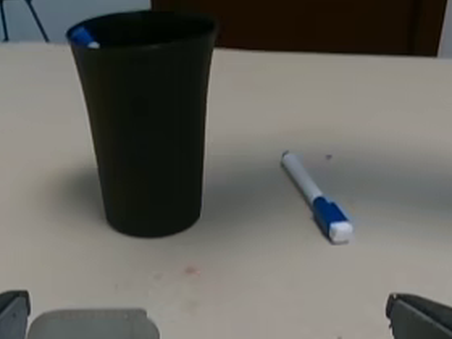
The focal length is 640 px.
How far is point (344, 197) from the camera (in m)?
0.40
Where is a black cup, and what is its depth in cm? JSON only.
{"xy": [142, 60], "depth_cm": 30.6}
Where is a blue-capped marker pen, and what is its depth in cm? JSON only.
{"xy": [333, 221], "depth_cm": 35.7}
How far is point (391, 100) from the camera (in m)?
0.53
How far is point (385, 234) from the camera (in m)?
0.36
